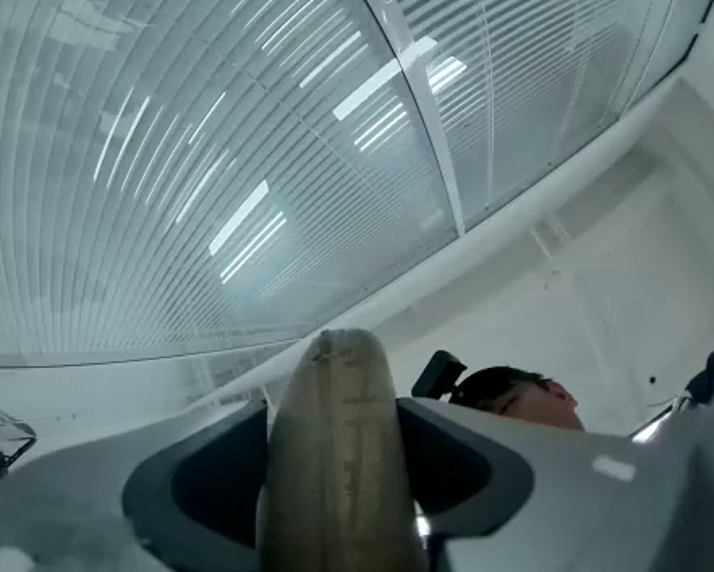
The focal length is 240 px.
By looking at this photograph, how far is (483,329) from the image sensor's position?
225.2cm

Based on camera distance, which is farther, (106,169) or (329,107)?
(329,107)

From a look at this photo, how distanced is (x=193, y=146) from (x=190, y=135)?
0.018m

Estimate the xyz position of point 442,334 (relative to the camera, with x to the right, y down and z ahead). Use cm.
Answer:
(85.0, 48.0, 238.5)

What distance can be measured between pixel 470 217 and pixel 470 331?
1.536 meters

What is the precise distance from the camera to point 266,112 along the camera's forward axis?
27.0 cm

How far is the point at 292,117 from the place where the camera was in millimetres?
296

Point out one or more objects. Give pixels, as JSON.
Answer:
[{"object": "case", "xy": [342, 504]}]

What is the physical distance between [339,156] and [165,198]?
0.304 meters

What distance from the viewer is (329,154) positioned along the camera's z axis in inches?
15.61

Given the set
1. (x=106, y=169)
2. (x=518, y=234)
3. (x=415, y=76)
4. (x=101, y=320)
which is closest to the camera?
(x=106, y=169)

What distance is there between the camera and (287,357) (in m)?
1.963

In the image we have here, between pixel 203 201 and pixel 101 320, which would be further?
pixel 101 320

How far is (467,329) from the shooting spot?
2305 mm

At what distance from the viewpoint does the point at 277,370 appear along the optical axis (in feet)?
8.008

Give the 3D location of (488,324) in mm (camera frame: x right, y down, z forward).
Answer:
(1255, 374, 2241)

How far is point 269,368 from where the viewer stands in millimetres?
2095

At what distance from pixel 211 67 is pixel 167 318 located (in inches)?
25.39
